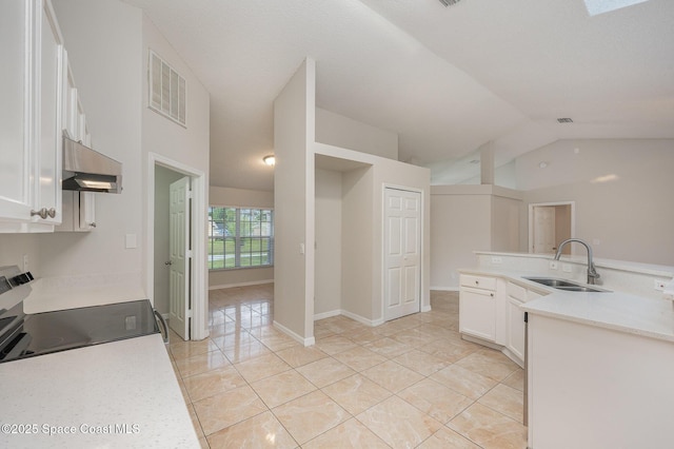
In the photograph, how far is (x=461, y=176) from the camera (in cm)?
909

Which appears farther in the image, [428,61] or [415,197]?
[415,197]

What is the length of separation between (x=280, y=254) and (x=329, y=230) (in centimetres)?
90

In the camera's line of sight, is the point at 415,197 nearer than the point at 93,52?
No

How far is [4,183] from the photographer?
27.8 inches

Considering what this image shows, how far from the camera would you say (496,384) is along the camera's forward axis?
2486mm

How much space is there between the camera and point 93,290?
6.78 ft

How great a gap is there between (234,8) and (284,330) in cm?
350

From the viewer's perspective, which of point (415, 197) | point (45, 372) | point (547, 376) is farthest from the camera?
point (415, 197)

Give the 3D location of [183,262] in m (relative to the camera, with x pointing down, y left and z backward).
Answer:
(0.46, 1.84, -3.41)

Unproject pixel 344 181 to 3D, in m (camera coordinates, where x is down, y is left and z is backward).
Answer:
(-0.67, -0.12, -4.44)

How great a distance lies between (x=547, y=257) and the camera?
300 cm

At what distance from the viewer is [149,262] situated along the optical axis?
251 centimetres

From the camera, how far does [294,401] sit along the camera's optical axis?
2.24 metres

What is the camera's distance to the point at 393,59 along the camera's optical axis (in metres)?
3.44

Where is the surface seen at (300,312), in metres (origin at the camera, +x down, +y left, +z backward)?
(1.05, 0.43, -3.37)

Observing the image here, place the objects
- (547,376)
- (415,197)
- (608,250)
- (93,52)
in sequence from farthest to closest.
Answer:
(608,250) → (415,197) → (93,52) → (547,376)

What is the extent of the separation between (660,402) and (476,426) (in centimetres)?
102

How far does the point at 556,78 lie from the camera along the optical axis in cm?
344

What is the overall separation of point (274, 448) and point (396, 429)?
0.81 meters

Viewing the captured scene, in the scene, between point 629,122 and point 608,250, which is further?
point 608,250

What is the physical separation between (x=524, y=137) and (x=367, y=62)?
484 centimetres

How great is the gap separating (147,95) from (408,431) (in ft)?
11.1
